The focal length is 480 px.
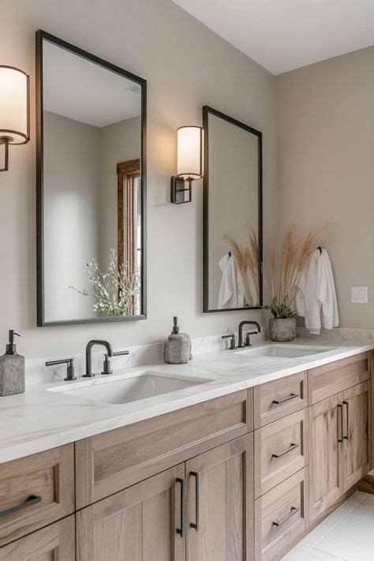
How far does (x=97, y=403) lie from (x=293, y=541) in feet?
4.71

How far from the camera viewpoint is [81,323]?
1962mm

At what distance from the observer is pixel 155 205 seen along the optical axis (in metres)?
2.36

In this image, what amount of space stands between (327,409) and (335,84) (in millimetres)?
2056

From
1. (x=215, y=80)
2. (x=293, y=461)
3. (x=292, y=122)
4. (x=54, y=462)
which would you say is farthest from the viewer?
(x=292, y=122)

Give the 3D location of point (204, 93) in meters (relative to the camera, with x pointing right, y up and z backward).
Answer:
(0.10, 1.05, -2.71)

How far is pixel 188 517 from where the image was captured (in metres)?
1.57

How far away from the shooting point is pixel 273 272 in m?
3.17

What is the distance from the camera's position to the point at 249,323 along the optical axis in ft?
9.47

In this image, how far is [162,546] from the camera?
1.49 m

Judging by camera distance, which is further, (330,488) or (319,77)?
(319,77)

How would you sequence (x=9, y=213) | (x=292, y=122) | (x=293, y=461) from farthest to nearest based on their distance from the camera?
(x=292, y=122), (x=293, y=461), (x=9, y=213)

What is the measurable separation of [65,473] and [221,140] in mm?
2122

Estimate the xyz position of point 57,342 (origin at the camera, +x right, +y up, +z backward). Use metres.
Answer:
(-0.51, -0.24, -1.89)

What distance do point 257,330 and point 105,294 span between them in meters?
1.31

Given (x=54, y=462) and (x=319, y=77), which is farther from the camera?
(x=319, y=77)

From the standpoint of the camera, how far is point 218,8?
2570 millimetres

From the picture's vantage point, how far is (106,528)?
131 cm

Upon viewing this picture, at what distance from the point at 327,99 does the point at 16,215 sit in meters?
2.29

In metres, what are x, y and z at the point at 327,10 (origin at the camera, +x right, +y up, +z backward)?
(0.76, 1.46, -2.61)

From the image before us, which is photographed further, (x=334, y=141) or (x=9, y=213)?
(x=334, y=141)

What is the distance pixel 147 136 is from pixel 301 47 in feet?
4.47

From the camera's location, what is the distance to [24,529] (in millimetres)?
1109
